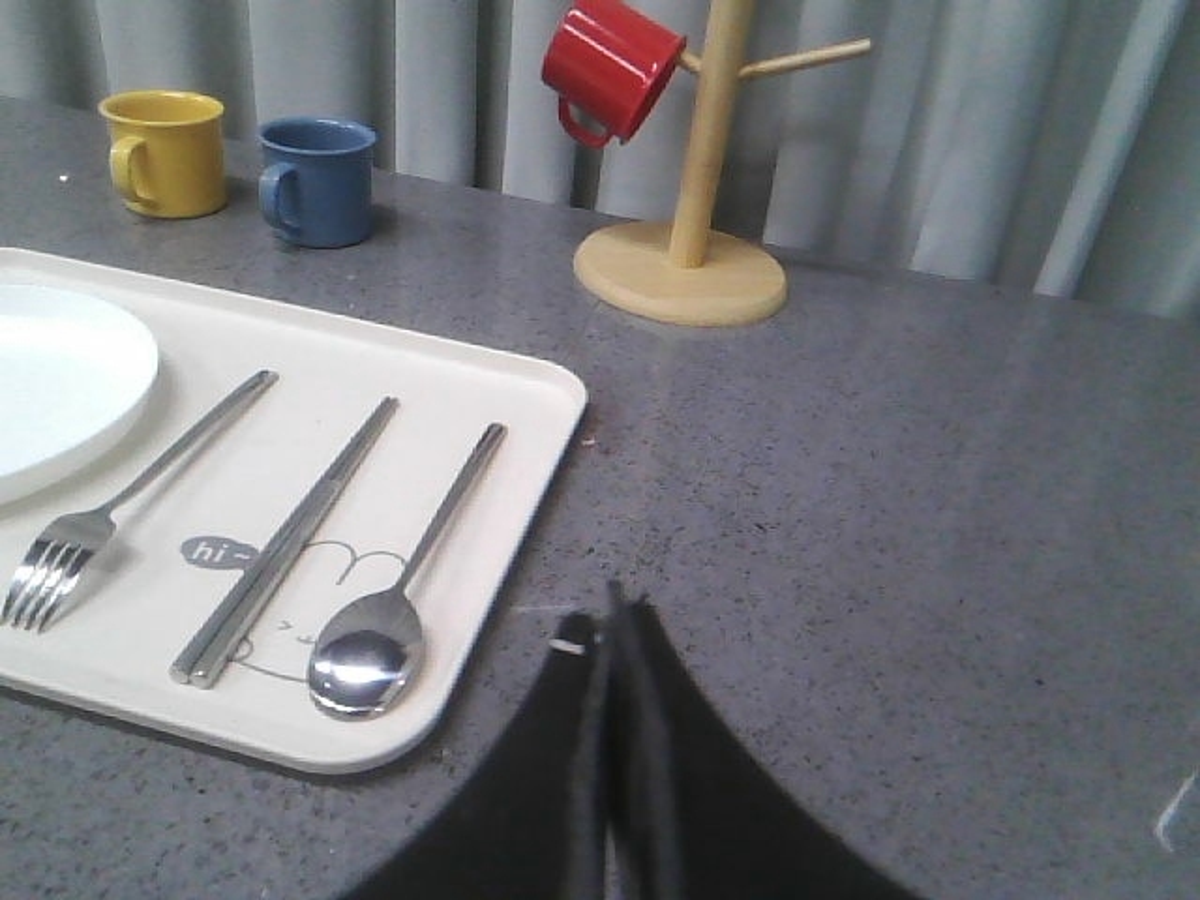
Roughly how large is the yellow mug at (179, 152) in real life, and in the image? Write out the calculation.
True span ≈ 7.2 cm
Endpoints: (109, 156), (222, 151)
Apparent span = √((222 − 109)² + (156 − 151)²) = 113 px
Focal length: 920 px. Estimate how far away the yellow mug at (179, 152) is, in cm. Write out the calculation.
Distance = focal length × true span / apparent span = 920 × 7.2 / 113 = 58.6 cm
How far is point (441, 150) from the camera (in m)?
0.743
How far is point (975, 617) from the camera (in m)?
0.387
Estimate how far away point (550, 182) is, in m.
0.748
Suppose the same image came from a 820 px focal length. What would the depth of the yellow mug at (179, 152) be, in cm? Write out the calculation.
Distance = focal length × true span / apparent span = 820 × 7.2 / 113 = 52.2 cm
